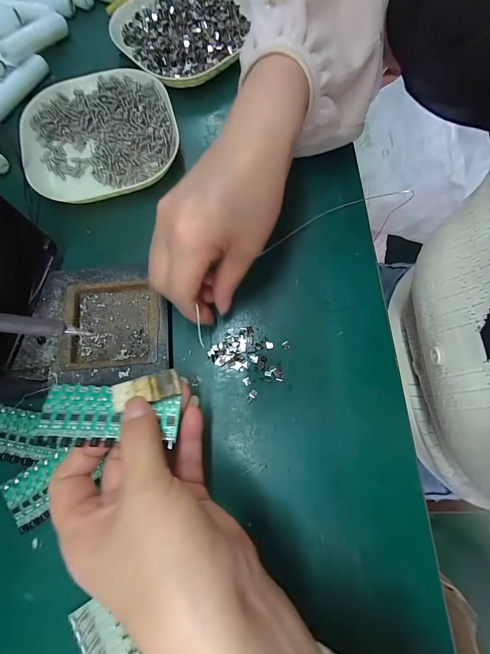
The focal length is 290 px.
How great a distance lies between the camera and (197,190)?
0.166 meters

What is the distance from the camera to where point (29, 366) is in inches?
8.69

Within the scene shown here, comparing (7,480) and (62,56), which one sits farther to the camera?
(62,56)

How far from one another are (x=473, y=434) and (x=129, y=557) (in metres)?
0.229

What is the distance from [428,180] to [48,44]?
0.611m

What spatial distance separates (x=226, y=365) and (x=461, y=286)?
19.0cm

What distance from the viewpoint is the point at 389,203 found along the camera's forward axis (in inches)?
22.50

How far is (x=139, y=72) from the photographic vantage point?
28.6 cm

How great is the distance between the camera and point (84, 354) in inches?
9.06

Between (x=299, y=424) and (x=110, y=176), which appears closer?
(x=299, y=424)

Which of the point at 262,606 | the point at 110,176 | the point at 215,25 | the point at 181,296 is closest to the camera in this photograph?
the point at 262,606

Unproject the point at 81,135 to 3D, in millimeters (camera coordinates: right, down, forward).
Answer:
(-162, -189, 284)

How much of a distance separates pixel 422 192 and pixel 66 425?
0.654 metres

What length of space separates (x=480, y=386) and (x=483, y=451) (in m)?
0.044

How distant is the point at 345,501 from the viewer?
200 mm

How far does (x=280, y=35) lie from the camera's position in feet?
0.608

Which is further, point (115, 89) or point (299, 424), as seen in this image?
point (115, 89)

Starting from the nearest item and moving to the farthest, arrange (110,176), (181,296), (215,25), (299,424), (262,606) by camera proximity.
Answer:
(262,606) → (181,296) → (299,424) → (110,176) → (215,25)

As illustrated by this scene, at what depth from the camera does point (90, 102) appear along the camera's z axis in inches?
11.32

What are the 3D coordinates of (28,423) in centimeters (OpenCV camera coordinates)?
(-16.4, 7.3, 21.8)

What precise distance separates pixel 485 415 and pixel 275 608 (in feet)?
0.592

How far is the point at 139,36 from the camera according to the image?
0.313 meters

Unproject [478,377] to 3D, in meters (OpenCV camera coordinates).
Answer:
(0.166, 0.036, 0.205)
